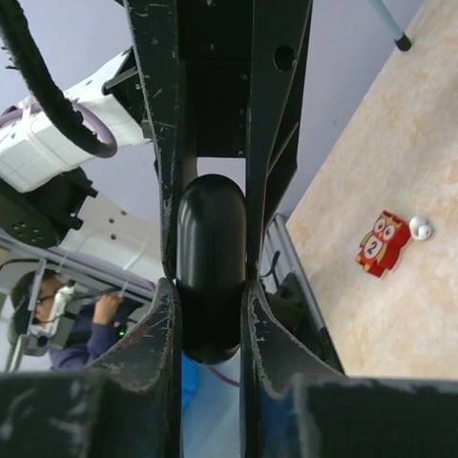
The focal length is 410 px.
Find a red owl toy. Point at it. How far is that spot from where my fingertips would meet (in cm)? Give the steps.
Where the fingertips would meet: pixel (218, 289), depth ≈ 14.9 cm
Red owl toy: pixel (387, 238), depth ≈ 46.2 cm
Ahead = object depth − fingertip depth = 46.2 − 14.9 = 31.3 cm
Right of the fingertips ≈ 18.2 cm
Down from the fingertips ≈ -1.4 cm
Straight-line distance = √(ahead² + right² + down²) = √(31.3² + 18.2² + (-1.4)²) = 36.2 cm
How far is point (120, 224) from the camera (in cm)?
47.9
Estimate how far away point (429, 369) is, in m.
0.362
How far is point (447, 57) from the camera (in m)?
0.523
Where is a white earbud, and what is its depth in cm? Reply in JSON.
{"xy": [421, 229], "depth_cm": 42.8}
